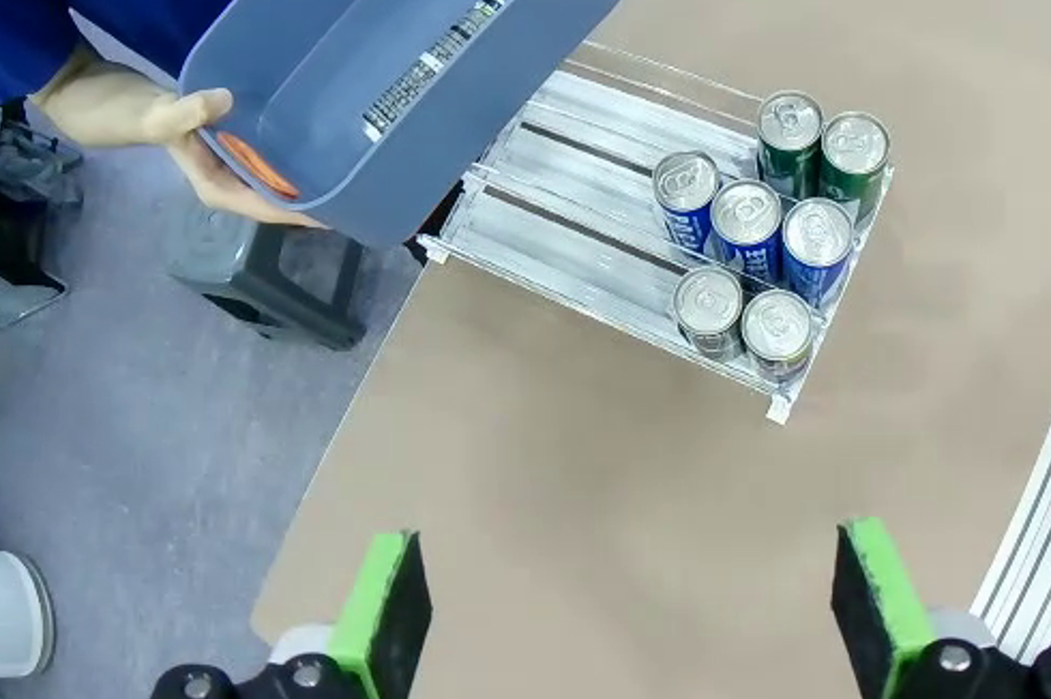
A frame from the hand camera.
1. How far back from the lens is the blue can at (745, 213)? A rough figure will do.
The camera is separated from the blue can at (745, 213) by 22 in.
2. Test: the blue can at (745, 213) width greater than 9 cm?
No
